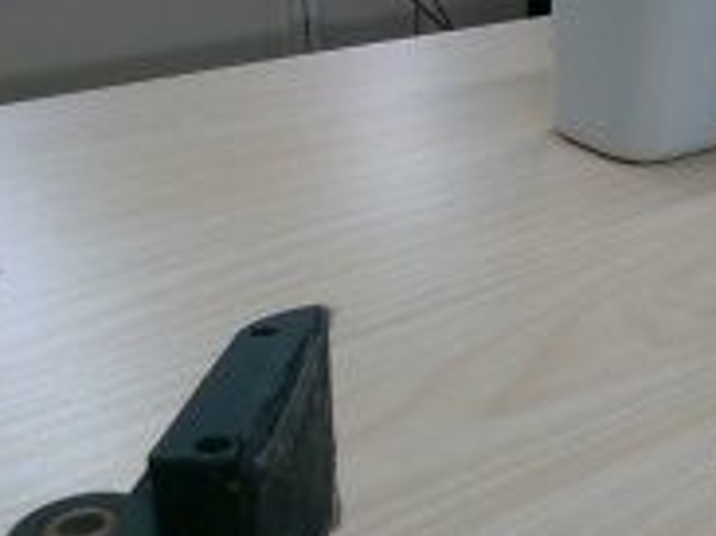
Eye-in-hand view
How far off is the spot at (13,76) from whoever took this picture in cm? Round it. 148 cm
When you look at this photo, can you tell me which of the two, the spot at (389,291) or the spot at (5,424), is positioned farther away from the camera that took it? the spot at (389,291)
Tell me the distance from the camera to the spot at (52,224). Use cm. Round it. 32 cm
camera to the spot at (467,232) distance pls
Use cm. Round it. 30 cm
When you look at this picture and think about how far things are from the camera, which would you say is nearer, the spot at (494,48) or the spot at (522,299)? the spot at (522,299)
Give an estimate of the distance between the spot at (13,76) and the spot at (52,224). Use cm. Round it. 128 cm
